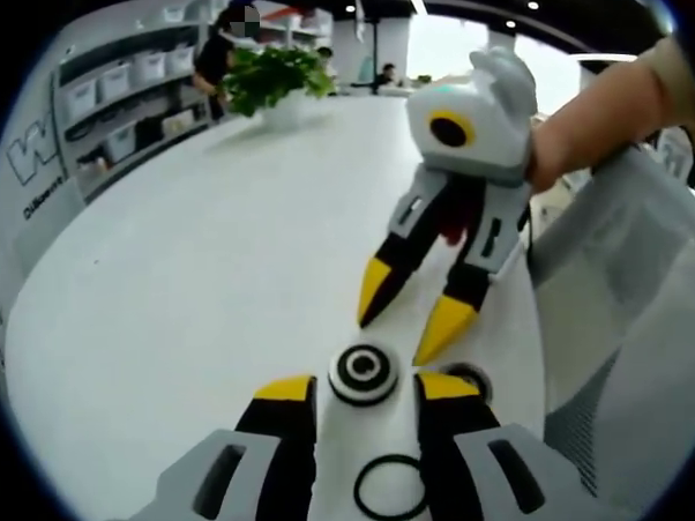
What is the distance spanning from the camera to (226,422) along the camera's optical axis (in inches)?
4.77

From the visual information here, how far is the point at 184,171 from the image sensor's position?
48.7 centimetres

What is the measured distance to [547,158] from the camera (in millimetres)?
138

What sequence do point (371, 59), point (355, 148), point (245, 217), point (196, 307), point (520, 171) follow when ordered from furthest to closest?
point (371, 59), point (355, 148), point (245, 217), point (196, 307), point (520, 171)

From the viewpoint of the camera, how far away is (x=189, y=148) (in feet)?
2.281

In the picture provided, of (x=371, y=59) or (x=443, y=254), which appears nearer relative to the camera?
(x=443, y=254)

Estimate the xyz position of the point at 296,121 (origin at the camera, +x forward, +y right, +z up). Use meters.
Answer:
(0.665, -0.164, 0.427)

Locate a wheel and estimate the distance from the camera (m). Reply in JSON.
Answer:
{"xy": [366, 373], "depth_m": 0.131}

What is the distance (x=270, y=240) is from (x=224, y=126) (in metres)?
1.033

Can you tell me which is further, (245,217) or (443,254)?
(245,217)

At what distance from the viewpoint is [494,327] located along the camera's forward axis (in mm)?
167

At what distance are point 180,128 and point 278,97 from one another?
186.7 cm

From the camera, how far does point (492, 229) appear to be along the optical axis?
128mm

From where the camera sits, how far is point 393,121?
0.728 metres

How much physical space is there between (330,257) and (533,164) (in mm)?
198

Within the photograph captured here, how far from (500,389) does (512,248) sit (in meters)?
0.099

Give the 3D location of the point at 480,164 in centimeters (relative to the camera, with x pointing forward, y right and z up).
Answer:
(12.3, 7.8, 5.8)

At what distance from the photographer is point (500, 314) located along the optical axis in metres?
0.175
